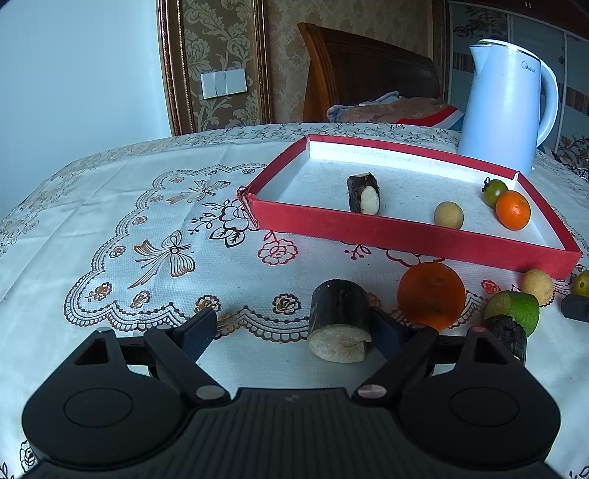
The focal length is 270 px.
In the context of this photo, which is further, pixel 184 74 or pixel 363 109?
pixel 363 109

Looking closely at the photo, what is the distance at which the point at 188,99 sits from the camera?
0.749m

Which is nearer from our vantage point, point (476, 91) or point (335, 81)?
point (476, 91)

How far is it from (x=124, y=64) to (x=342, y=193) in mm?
793

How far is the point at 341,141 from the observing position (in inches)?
13.84

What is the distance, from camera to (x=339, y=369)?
136 millimetres

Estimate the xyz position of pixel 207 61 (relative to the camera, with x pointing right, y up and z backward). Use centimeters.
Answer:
(-27.8, 60.0, -72.6)

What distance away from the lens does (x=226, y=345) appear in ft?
0.495

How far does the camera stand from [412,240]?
0.653 feet

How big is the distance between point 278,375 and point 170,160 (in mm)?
404

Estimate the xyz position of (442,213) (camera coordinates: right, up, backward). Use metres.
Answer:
(0.133, 0.028, -0.218)

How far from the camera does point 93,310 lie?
0.168 m

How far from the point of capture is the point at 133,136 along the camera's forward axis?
719 millimetres

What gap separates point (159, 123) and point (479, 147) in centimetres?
85.3

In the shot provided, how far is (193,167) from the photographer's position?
383 mm

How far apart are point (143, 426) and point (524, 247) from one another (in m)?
0.252

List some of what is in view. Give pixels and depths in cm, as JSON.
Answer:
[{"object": "cream flowered cloth", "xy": [147, 228], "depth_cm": 25.5}, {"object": "wooden chair", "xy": [368, 74], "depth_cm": 123.3}]
